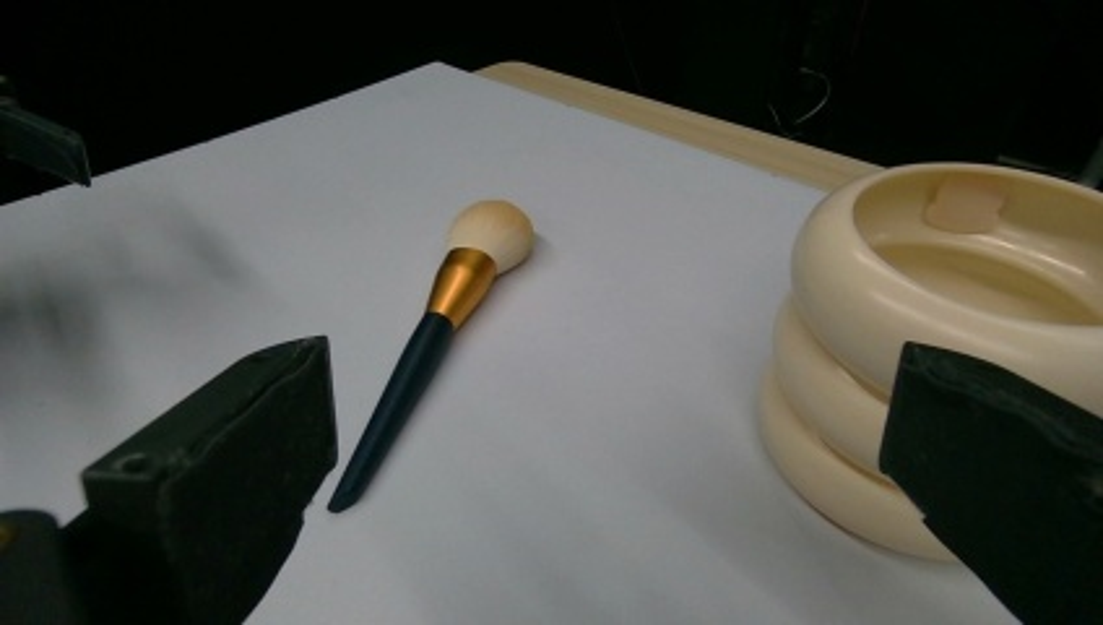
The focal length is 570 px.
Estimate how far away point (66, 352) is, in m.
0.298
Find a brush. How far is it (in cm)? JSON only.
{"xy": [492, 238], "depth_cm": 30.4}
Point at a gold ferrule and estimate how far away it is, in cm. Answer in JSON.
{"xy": [464, 274], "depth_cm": 28.9}
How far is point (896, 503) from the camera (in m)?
0.171
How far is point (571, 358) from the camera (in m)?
0.266
